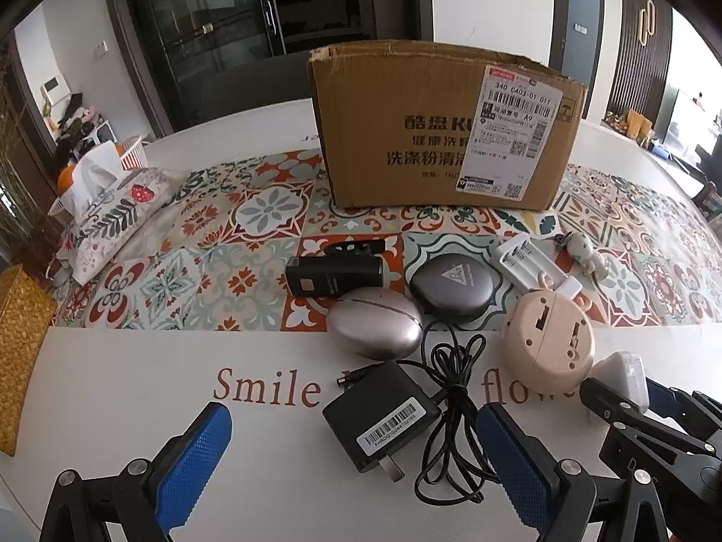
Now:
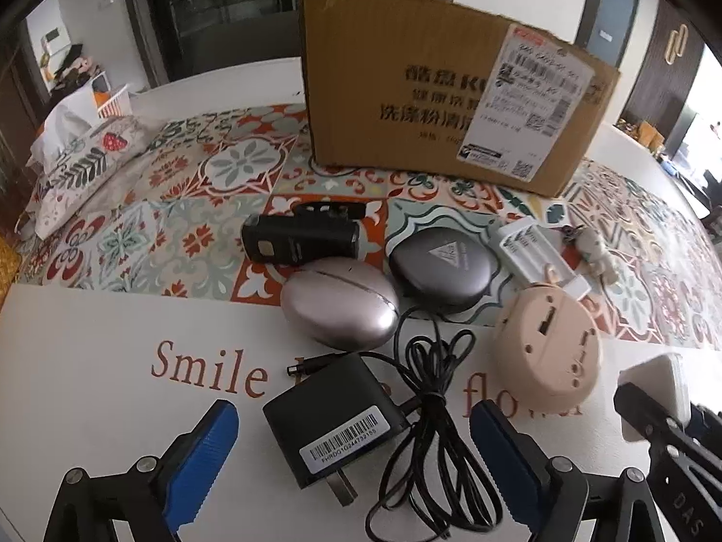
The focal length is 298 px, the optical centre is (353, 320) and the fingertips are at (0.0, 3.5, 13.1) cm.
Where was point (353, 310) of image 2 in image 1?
[387, 328]
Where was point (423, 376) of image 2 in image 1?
[447, 374]
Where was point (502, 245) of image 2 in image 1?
[501, 261]
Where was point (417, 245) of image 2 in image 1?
[431, 270]
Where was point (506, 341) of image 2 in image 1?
[510, 339]
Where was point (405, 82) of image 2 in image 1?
[405, 131]
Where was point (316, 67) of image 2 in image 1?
[329, 125]
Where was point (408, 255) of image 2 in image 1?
[424, 280]
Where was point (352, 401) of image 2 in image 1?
[393, 397]
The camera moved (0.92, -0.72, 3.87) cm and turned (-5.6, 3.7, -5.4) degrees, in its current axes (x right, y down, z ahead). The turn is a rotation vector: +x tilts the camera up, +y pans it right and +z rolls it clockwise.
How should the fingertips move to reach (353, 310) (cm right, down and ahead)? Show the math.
Same point in image 1: (387, 328)
Lens distortion: small
Corrected for the turn = (387, 328) rotated by (5.6, -3.7, 5.4) degrees = (368, 301)
Disparity in x = 368 - 353 = 15 px
Pixels from centre = 368 - 353 = 15 px
Depth = (focal length * move right - pixels from centre * move ahead) / disparity = (298 * 0.92 - 15 * 3.87) / 15 = (274.16 - 58.05) / 15 = 216.11 / 15 = 14.4 cm
Right of the camera = (x - centre x) * depth / focal length = (353 - 353) * 14.4 / 298 = 0.0 cm
Down from the camera = (y - centre y) * depth / focal length = (310 - 320) * 14.4 / 298 = -0.5 cm
From the fingertips = (right, down, depth) - fingertips = (0.0, -0.5, 14.4) - (0.0, 3.5, 13.1) = (0.0, -4.0, 1.3) cm
If I closed now, would that point be between the fingertips? no
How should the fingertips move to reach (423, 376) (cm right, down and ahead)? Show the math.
Same point in image 1: (447, 374)
Lens distortion: small
Corrected for the turn = (447, 374) rotated by (5.6, -3.7, 5.4) degrees = (421, 351)
Disparity in y = 351 - 376 = -25 px
Pixels from centre = 351 - 320 = 31 px
Depth = (focal length * move down - pixels from centre * move ahead) / disparity = (298 * (-0.72) - 31 * 3.87) / (-25) = (-214.56 - 119.97) / (-25) = -334.53 / (-25) = 13.4 cm
Right of the camera = (x - centre x) * depth / focal length = (423 - 353) * 13.4 / 298 = 3.1 cm
Down from the camera = (y - centre y) * depth / focal length = (376 - 320) * 13.4 / 298 = 2.5 cm
From the fingertips = (right, down, depth) - fingertips = (3.1, 2.5, 13.4) - (0.0, 3.5, 13.1) = (3.1, -1.0, 0.3) cm
If I closed now, would that point be between the fingertips? maybe
